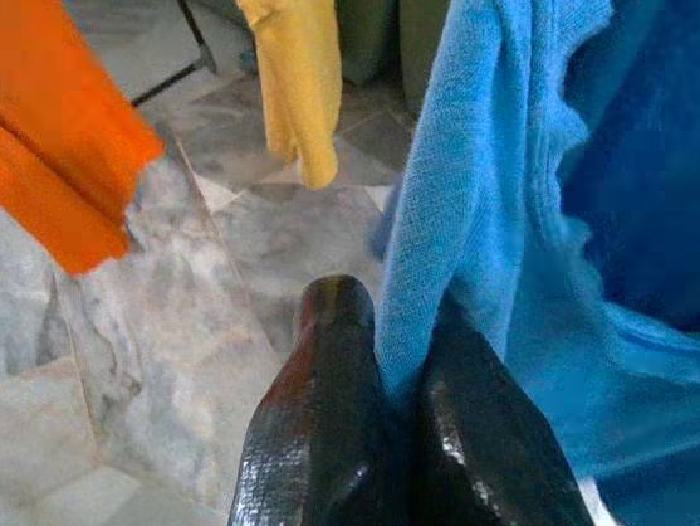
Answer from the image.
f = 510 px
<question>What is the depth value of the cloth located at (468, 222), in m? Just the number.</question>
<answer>0.068</answer>
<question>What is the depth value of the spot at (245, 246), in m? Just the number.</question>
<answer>0.938</answer>
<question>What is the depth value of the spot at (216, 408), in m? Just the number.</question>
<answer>0.786</answer>
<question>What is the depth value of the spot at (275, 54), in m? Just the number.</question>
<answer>0.611</answer>
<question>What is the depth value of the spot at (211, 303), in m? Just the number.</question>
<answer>0.877</answer>
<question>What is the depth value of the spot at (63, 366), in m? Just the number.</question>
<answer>0.822</answer>
